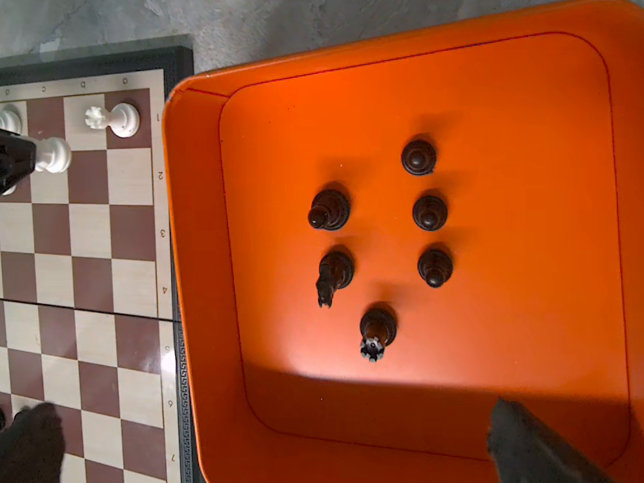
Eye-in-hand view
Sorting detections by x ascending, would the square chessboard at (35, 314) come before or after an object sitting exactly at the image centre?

before

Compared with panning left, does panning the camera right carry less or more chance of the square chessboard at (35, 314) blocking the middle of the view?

less

